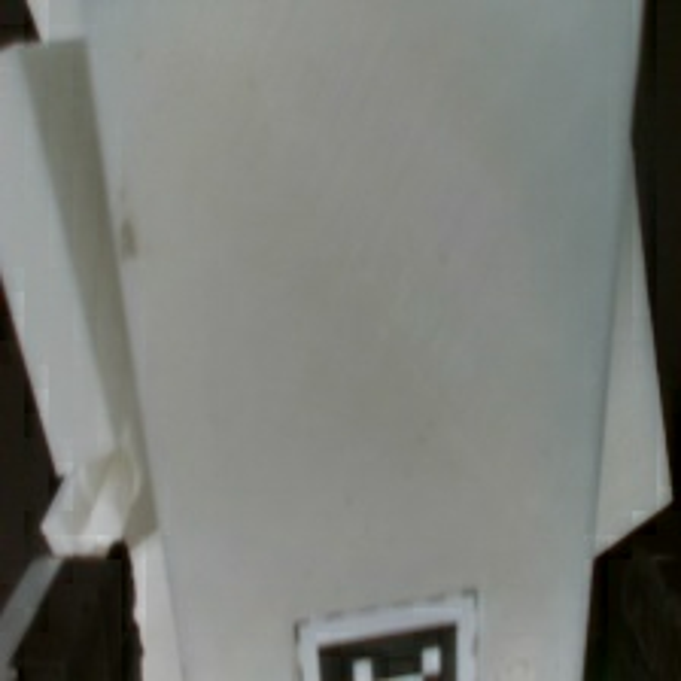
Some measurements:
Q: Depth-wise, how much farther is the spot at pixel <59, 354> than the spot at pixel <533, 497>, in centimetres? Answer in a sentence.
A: That's about 2.8 cm.
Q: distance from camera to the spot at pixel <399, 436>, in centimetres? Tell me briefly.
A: Estimated at 5.8 cm.
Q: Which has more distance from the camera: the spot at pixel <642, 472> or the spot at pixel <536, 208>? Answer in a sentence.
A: The spot at pixel <642, 472> is further away.
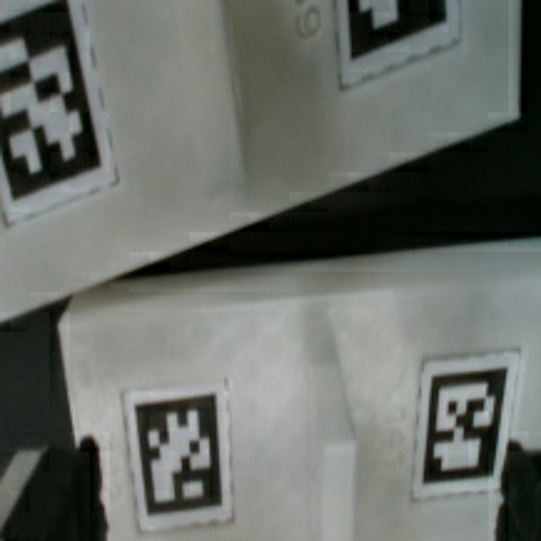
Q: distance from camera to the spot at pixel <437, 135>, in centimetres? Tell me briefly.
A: Estimated at 8.6 cm.
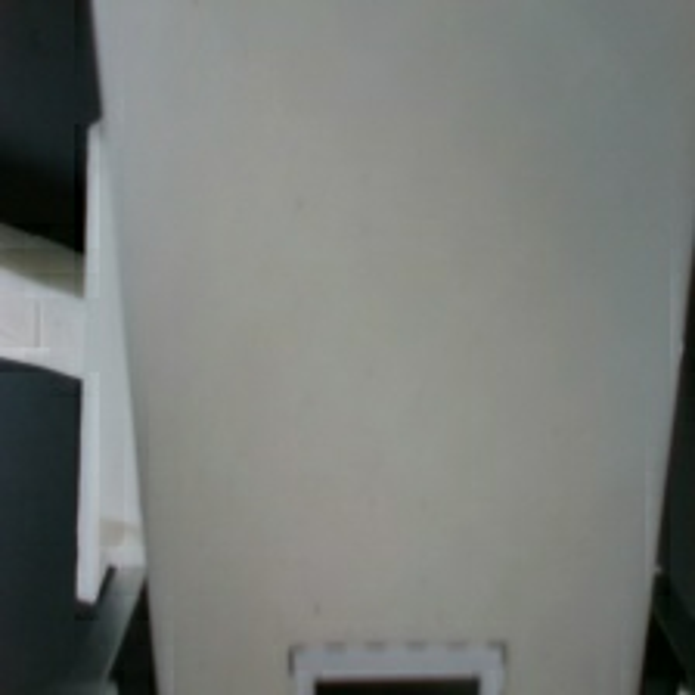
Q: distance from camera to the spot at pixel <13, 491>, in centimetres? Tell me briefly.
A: Estimated at 24.0 cm.
